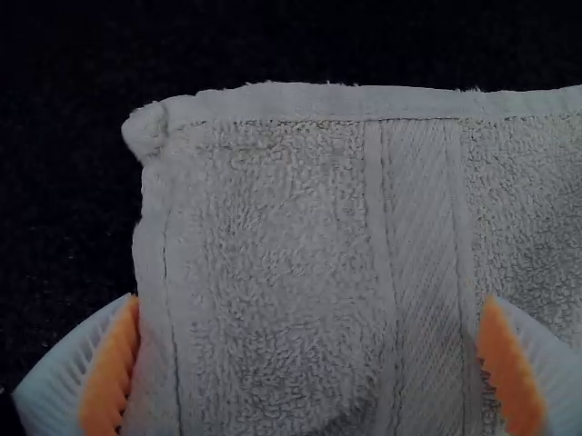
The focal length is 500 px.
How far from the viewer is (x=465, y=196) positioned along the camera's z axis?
0.129m

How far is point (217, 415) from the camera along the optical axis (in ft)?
0.370

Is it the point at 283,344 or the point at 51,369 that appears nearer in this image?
the point at 51,369

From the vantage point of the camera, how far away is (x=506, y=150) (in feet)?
0.431

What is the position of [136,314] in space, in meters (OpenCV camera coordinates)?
(-0.043, 0.021, 0.112)

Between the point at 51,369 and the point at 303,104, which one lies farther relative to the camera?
the point at 303,104

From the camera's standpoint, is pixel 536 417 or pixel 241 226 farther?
pixel 241 226

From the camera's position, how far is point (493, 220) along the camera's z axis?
129mm

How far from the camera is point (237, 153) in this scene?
122mm

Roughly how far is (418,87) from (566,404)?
90 millimetres

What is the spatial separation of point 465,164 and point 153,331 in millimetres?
92

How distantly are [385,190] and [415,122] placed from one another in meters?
0.021

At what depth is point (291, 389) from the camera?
11.6cm

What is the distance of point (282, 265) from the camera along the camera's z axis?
0.120 m

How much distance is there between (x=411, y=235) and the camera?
12.5 cm

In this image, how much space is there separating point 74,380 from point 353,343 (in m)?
0.067

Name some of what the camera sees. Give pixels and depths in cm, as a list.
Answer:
- towel (273,226): 12.1 cm

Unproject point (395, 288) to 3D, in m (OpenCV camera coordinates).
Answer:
(0.019, 0.015, 0.123)
